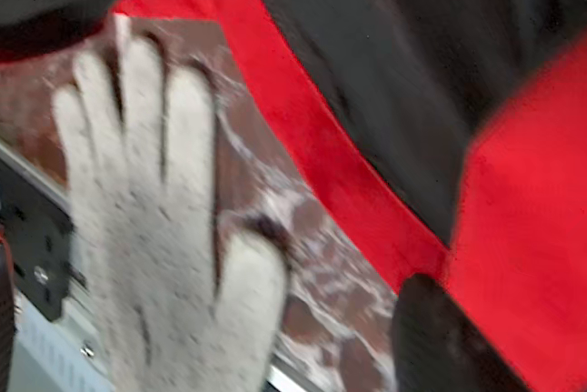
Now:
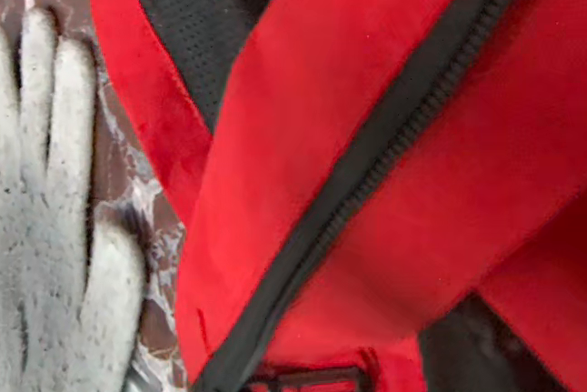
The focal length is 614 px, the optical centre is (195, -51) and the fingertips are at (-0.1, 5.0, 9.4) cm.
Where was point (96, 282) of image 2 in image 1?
[231, 283]
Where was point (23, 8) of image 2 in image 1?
[117, 35]
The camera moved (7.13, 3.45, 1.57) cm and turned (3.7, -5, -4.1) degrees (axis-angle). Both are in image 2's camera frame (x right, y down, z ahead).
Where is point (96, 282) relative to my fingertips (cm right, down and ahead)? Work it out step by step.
Match in image 1: (231, 283)
Lens distortion: small
With the camera's turn undone = (231, 283) rotated by (-3.7, 5, 4.1) degrees = (261, 343)
Shift in x = 261 - 96 = 165 px
Pixels from centre = 261 - 195 = 66 px
Depth = (focal length × move right - pixels from centre × move ahead) / shift = (614 × 7.13 - 66 × 1.57) / 165 = (4377.82 - 103.62) / 165 = 4274.2 / 165 = 25.9 cm
Right of the camera ≈ -4.1 cm
Down from the camera ≈ 13.1 cm
Offset = (right, down, depth) - fingertips = (-4.1, 13.1, 25.9) - (-0.1, 5.0, 9.4) = (-4.0, 8.1, 16.5) cm
Between the fingers? no
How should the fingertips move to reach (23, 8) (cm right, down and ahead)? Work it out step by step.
Match in image 1: (117, 35)
Lens distortion: small
With the camera's turn undone = (117, 35) rotated by (-3.7, 5, 4.1) degrees = (163, 71)
Shift in x = 163 - 23 = 140 px
Pixels from centre = 163 - 195 = -32 px
Depth = (focal length × move right - pixels from centre × move ahead) / shift = (614 × 7.13 - (-32) × 1.57) / 140 = (4377.82 - (-50.24)) / 140 = 4428.06 / 140 = 31.6 cm
Right of the camera ≈ -8.8 cm
Down from the camera ≈ 2.8 cm
Offset = (right, down, depth) - fingertips = (-8.8, 2.8, 31.6) - (-0.1, 5.0, 9.4) = (-8.7, -2.2, 22.2) cm
Between the fingers? no
